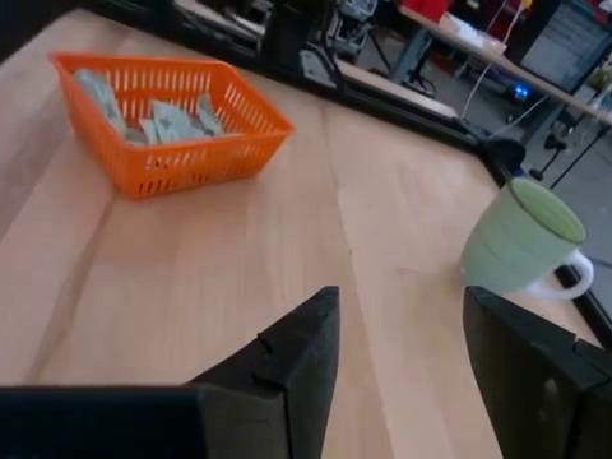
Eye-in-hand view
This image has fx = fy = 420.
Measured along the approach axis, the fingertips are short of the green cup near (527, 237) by 236 millimeters.
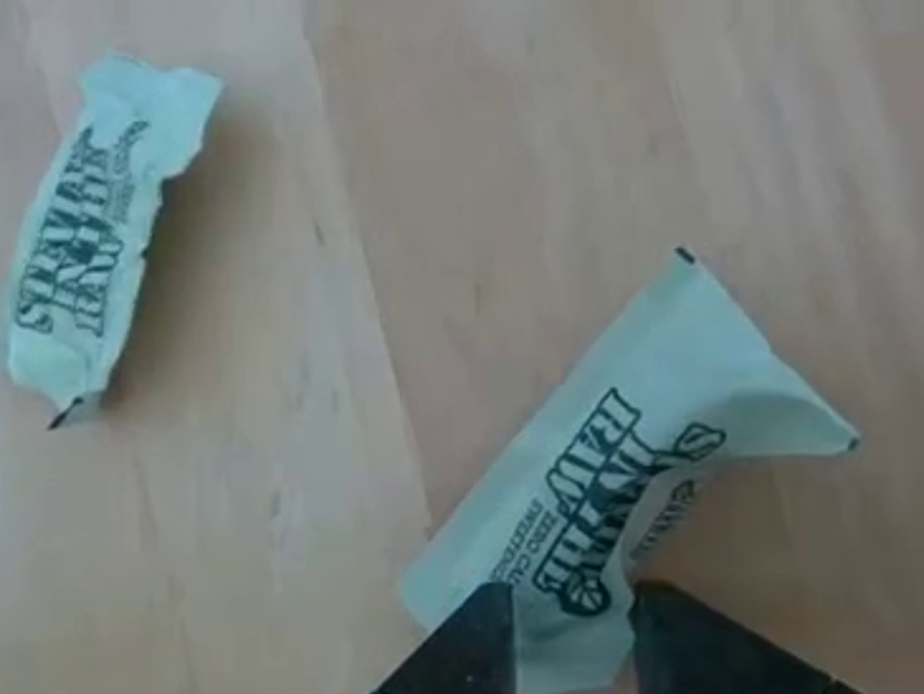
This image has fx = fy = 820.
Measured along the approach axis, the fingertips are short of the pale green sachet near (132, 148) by 32 millimeters.
